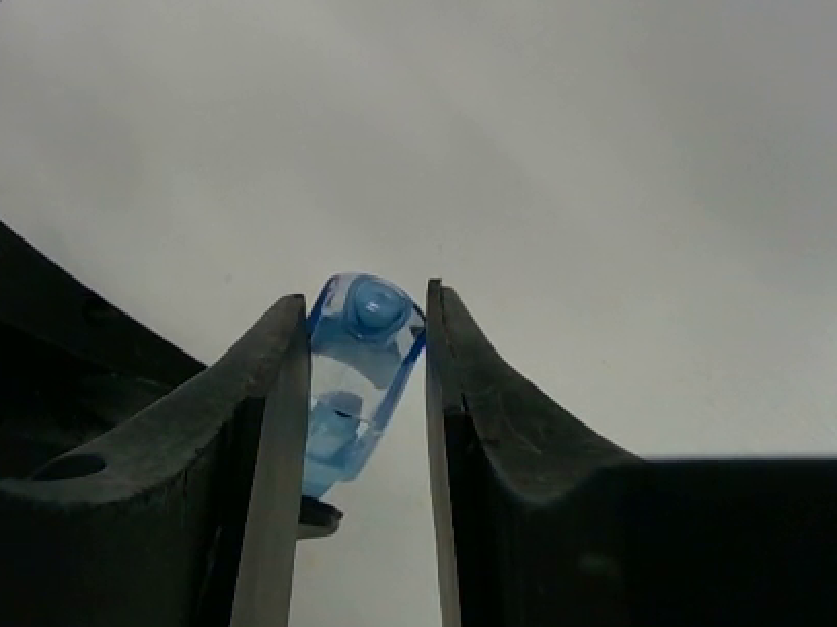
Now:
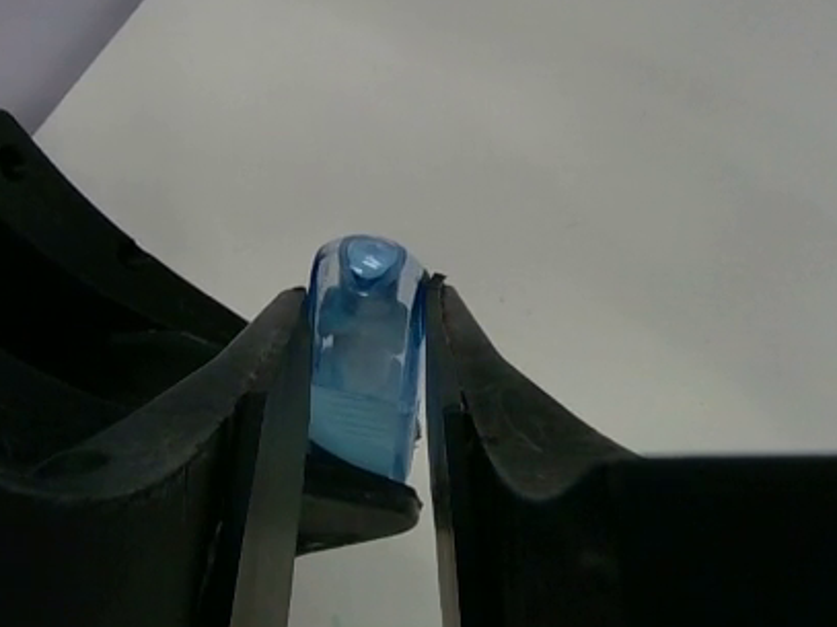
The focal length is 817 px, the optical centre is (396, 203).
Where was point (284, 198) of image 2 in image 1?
[253, 130]
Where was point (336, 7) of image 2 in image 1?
out of view
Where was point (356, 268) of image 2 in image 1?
moved
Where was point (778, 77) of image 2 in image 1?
[712, 92]
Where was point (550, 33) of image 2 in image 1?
[516, 10]
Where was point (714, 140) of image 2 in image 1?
[647, 142]
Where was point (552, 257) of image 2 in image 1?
[491, 227]
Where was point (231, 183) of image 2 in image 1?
[203, 107]
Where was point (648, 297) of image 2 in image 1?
[569, 275]
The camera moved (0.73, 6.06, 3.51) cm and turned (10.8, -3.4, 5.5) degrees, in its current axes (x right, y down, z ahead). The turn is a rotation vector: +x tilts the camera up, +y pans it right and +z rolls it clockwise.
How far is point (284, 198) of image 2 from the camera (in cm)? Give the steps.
Same point in image 1: (253, 130)
Lens distortion: small
Without the rotation = (253, 130) rotated by (-10.8, 3.4, -5.5) degrees = (303, 296)
Parallax in y = 296 − 198 = 98 px
Pixels from centre = 296 − 203 = 93 px
Depth = (focal length × move down − pixels from centre × move ahead) ÷ parallax = (817 × 6.06 − 93 × 3.51) ÷ 98 = (4951.02 − 326.43) ÷ 98 = 4624.59 ÷ 98 = 47.2 cm
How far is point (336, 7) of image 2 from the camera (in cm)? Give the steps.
Same point in image 1: out of view, so can't triangulate
Estimated depth ≈ 51.6 cm
